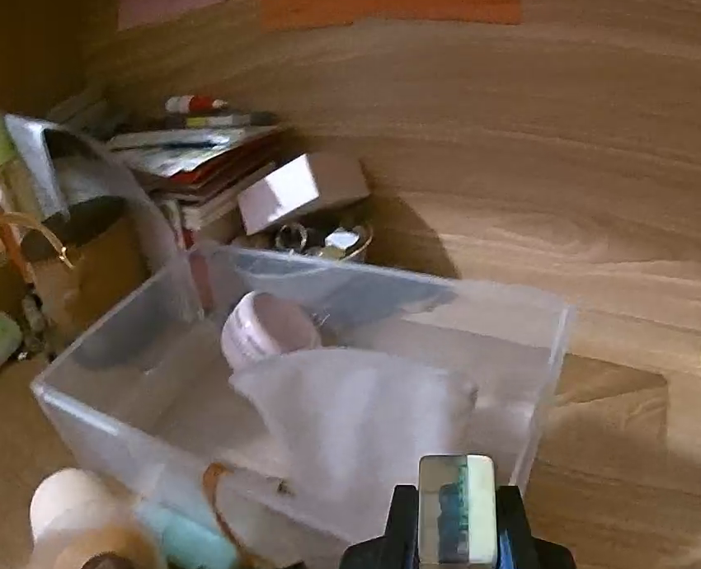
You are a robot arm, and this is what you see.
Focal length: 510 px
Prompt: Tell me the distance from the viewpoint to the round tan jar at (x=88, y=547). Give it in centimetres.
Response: 17.6 centimetres.

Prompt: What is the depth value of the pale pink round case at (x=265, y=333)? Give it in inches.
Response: 11.3 inches.

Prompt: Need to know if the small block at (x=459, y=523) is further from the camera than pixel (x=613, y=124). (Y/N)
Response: N.

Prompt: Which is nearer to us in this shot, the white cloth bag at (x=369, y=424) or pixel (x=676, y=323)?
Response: The white cloth bag at (x=369, y=424).

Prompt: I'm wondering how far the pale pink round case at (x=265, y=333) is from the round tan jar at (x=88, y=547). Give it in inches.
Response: 5.9 inches.

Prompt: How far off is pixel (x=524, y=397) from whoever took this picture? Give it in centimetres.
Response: 27.7 centimetres.

